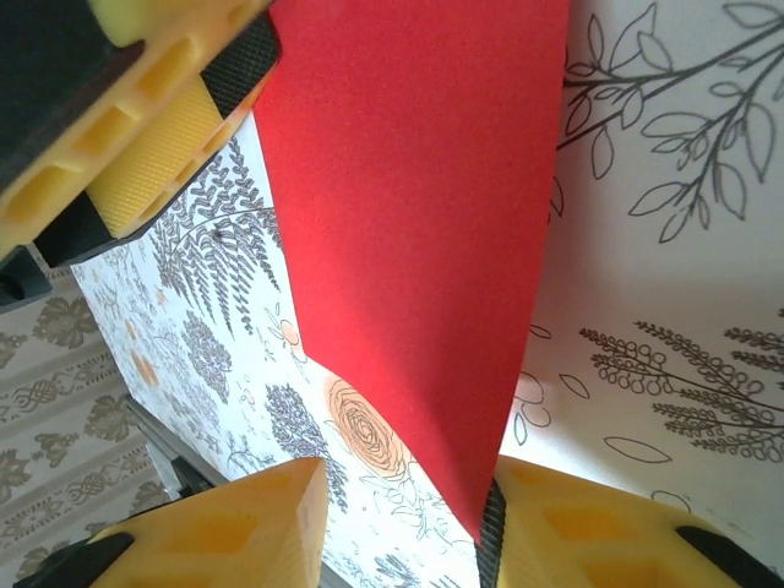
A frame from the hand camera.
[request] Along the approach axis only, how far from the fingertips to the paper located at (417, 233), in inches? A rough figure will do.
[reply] 1 in
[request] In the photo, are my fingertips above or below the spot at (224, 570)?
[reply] above
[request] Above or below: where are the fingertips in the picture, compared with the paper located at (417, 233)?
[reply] below
